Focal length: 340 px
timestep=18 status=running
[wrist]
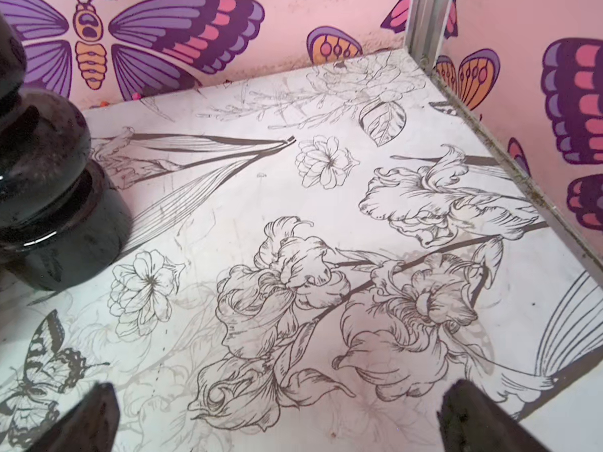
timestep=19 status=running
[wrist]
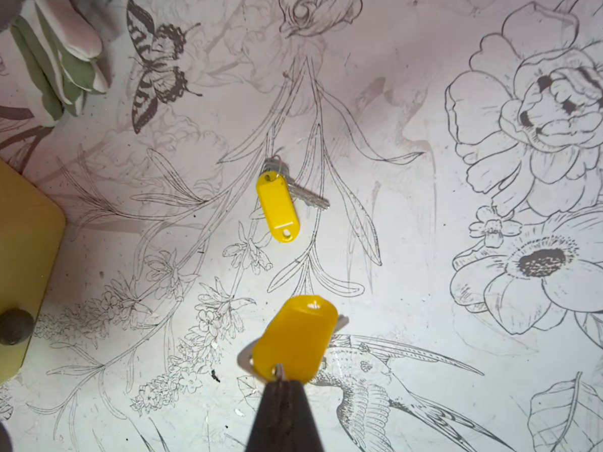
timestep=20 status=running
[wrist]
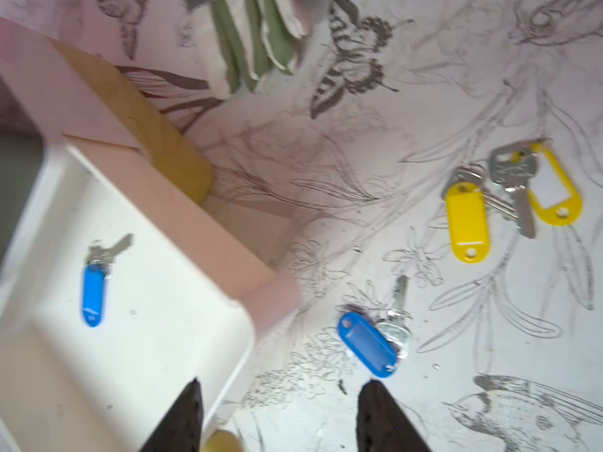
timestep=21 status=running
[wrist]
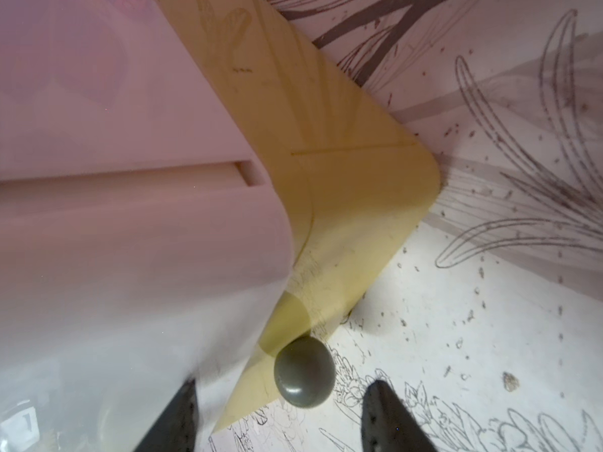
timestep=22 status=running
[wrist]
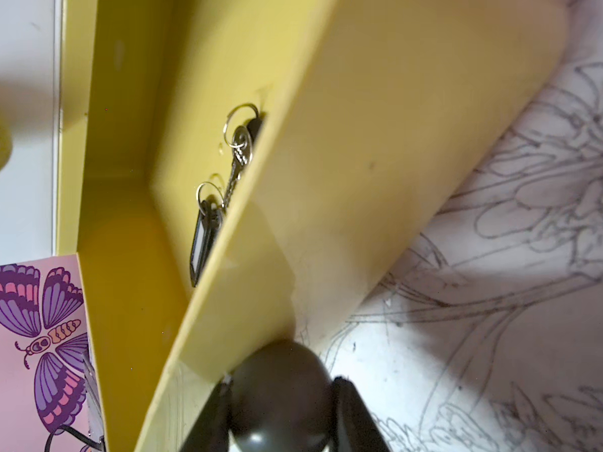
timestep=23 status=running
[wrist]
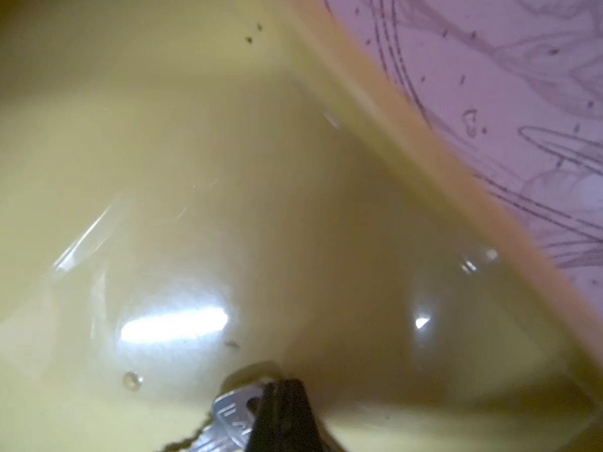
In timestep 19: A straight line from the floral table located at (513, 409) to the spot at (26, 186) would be 411 mm long.
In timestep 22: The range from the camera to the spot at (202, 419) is 80 mm.
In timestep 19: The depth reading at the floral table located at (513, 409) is 225 mm.
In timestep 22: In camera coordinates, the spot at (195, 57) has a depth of 171 mm.
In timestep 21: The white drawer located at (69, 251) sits 57 mm from the camera.
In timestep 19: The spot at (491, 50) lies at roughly 192 mm from the camera.
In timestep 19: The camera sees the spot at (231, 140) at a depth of 241 mm.
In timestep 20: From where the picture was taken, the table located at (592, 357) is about 208 mm away.
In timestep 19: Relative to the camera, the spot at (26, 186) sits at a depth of 293 mm.
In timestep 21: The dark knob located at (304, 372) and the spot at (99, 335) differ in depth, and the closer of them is the spot at (99, 335).
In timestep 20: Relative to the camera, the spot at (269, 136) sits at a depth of 286 mm.
